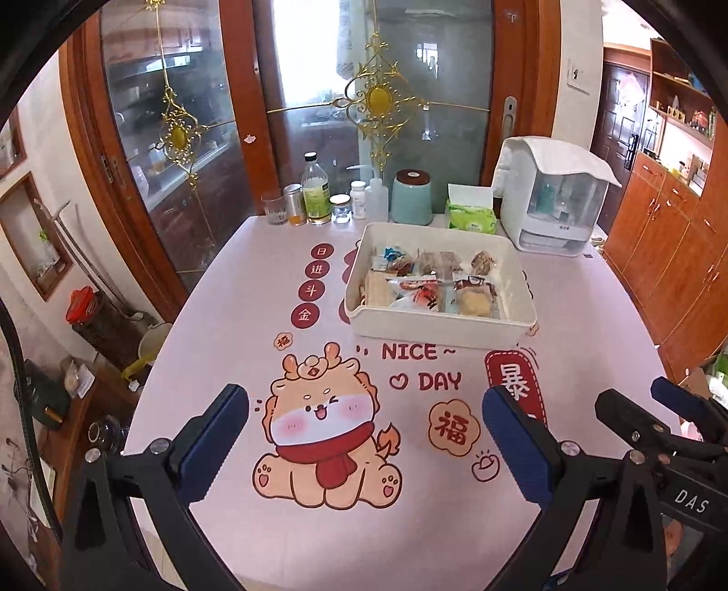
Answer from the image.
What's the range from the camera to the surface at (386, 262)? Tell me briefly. The camera sees the surface at (386, 262) at a depth of 57.8 cm.
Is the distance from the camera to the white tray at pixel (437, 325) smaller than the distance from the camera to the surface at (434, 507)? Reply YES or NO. NO
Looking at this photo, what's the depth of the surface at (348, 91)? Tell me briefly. The camera is separated from the surface at (348, 91) by 54.2 cm.
